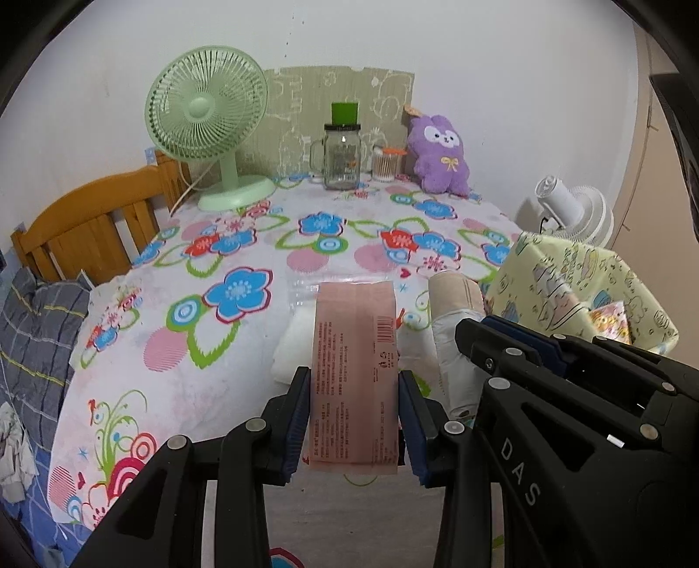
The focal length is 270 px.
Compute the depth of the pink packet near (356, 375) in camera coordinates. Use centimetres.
~11.3 cm

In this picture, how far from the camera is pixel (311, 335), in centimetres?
~20.9 cm

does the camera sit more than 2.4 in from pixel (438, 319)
Yes

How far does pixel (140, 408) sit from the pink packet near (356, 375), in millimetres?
~207 mm

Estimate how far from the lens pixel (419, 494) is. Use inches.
~5.6 in

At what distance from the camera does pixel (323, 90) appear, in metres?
~0.463 m

